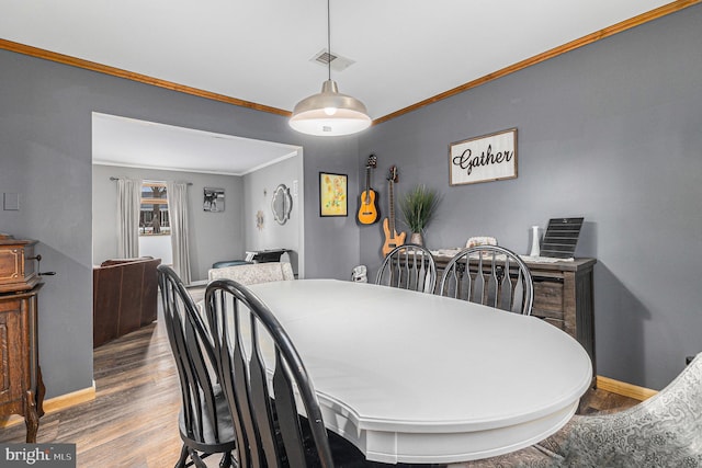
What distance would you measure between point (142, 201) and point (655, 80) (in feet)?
24.2

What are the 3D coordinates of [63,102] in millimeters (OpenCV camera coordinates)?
(-1977, -904, 2340)

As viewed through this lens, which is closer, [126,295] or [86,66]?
[86,66]

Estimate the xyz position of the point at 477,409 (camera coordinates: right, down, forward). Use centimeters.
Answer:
(25, 34, 67)

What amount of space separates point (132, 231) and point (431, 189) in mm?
5689

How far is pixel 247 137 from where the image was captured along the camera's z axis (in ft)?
10.7

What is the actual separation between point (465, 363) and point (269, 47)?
2.32 metres

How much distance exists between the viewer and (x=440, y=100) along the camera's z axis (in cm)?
325

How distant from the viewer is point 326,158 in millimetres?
3850

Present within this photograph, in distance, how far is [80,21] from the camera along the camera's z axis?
201 cm

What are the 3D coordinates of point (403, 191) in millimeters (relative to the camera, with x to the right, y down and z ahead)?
(558, -458, 3648)

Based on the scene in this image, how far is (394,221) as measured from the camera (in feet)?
12.1

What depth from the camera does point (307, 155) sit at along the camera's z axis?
368 cm

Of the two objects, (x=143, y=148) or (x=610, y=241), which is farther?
(x=143, y=148)

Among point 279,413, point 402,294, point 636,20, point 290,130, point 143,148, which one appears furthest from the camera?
point 143,148

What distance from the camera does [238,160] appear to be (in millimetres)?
6070

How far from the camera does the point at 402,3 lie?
1.89 m

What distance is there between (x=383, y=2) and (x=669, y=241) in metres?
2.17

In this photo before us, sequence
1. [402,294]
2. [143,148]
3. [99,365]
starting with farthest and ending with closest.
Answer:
[143,148]
[99,365]
[402,294]

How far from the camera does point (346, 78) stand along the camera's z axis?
2797mm

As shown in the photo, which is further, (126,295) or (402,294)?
(126,295)

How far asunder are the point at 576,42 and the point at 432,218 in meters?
1.72

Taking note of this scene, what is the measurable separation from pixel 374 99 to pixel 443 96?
648 millimetres
